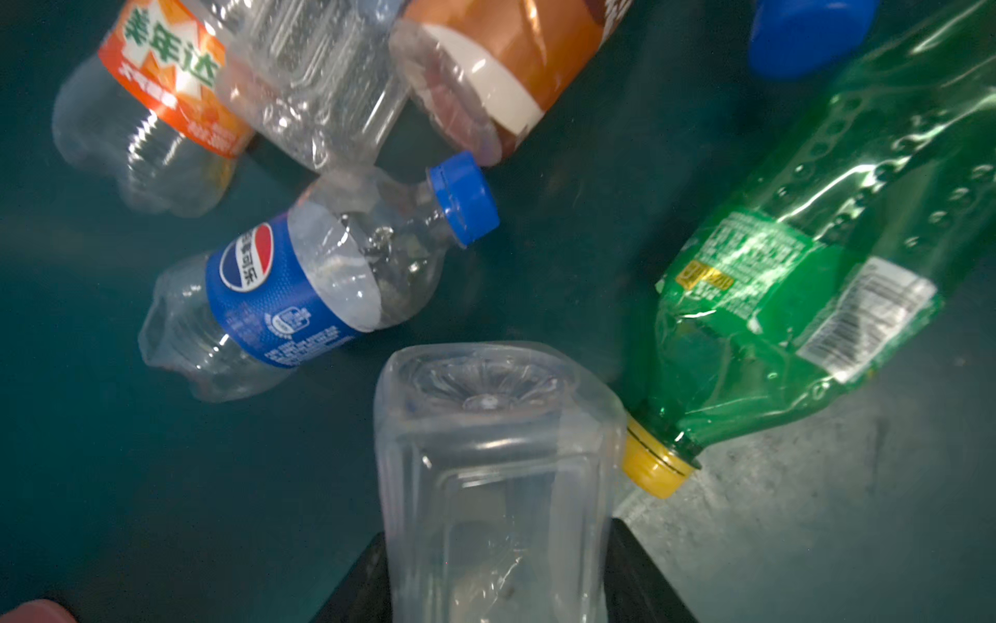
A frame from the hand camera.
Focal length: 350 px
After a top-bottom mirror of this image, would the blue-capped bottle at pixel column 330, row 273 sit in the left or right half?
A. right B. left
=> B.
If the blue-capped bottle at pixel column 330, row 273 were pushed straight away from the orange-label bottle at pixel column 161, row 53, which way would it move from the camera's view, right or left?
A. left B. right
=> B.
